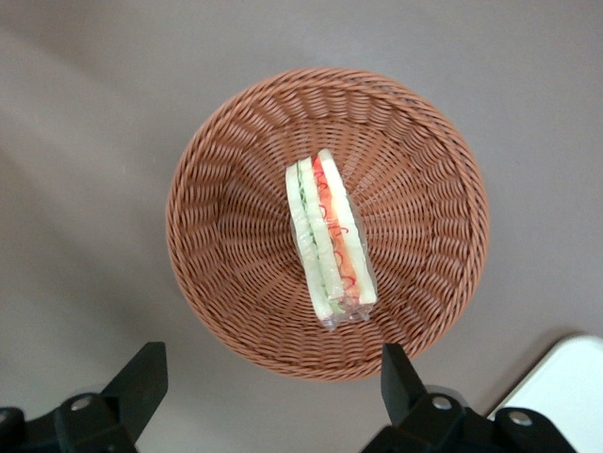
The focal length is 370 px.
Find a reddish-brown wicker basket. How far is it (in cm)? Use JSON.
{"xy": [208, 283], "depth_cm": 37.0}
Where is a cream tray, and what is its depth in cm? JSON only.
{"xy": [565, 387], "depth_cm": 40.4}
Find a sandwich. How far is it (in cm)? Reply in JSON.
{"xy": [329, 237], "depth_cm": 28.8}
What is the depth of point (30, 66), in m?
0.369
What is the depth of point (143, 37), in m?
0.355
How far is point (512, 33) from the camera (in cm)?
33.1
